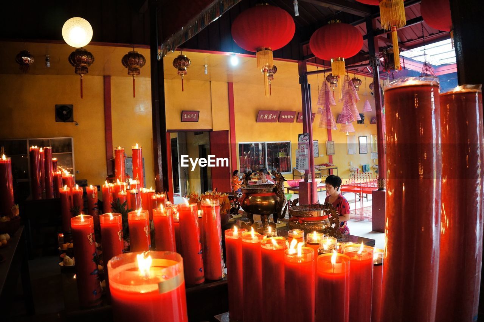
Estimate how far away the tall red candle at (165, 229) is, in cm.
111.4
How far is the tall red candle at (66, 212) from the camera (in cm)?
214.8
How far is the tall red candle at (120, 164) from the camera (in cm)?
281.1
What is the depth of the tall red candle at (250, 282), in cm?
81.3
